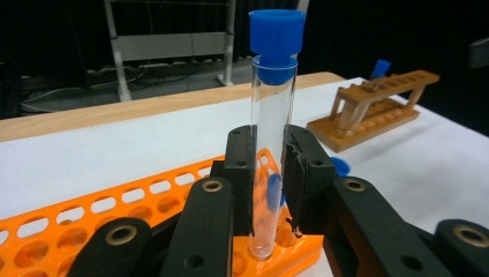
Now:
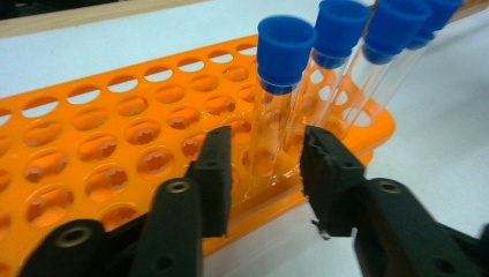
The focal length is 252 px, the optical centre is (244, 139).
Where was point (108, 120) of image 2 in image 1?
hidden
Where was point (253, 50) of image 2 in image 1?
hidden
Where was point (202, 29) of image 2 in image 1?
[194, 132]
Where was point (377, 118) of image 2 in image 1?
hidden
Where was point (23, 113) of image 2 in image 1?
[55, 219]
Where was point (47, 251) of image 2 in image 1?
on the gripper
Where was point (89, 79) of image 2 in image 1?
[108, 190]
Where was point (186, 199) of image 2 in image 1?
on the gripper
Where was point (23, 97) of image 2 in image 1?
[57, 206]
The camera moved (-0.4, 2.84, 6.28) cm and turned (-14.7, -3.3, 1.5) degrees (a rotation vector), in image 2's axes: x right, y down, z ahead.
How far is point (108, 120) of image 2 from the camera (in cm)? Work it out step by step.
Match in image 1: hidden, so can't triangulate
Depth ≈ 13.5 cm
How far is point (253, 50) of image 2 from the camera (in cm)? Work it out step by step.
Match in image 1: hidden, so can't triangulate
Depth ≈ 19.4 cm
